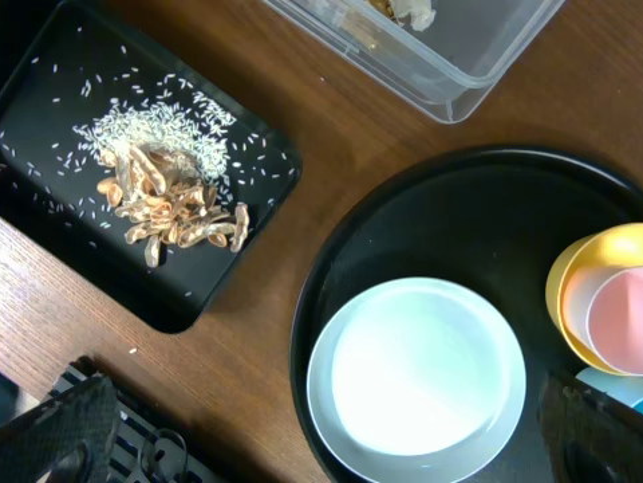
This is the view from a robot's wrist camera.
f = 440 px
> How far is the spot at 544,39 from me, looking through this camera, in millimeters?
I'd say 370 millimeters.
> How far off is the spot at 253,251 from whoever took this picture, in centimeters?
That's 39.0 centimeters.
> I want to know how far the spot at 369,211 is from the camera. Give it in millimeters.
It's about 376 millimeters away.
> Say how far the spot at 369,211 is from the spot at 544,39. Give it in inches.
Around 8.4 inches, point to point.
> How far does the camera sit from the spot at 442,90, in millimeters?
360 millimeters from the camera.
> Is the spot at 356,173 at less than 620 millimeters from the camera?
Yes.
